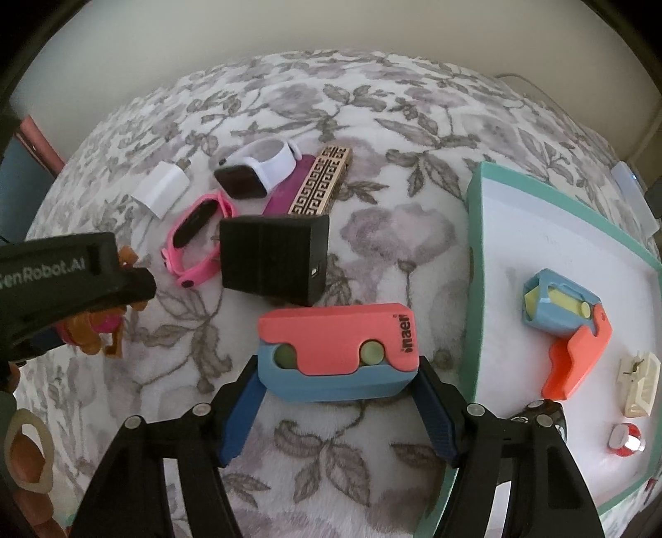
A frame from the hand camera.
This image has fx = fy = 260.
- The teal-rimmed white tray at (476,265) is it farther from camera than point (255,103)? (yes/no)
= No
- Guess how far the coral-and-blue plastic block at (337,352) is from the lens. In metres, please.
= 0.101
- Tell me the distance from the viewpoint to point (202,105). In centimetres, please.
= 24.5
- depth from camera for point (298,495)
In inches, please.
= 4.2
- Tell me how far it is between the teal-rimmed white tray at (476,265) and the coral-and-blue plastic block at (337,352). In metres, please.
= 0.085
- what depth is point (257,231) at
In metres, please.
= 0.113
